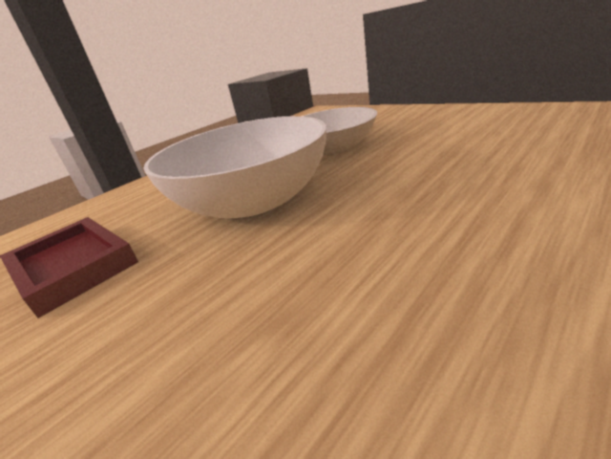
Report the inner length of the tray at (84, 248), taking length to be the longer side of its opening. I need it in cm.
7

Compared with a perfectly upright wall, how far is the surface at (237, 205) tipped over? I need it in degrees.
35

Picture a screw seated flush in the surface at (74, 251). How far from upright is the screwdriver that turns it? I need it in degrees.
0

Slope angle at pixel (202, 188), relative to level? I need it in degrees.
77

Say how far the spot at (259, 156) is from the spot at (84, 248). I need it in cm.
17

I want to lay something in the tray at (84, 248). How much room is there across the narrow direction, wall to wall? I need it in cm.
5

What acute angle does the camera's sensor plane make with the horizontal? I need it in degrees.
60

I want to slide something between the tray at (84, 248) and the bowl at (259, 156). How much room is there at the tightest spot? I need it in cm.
4

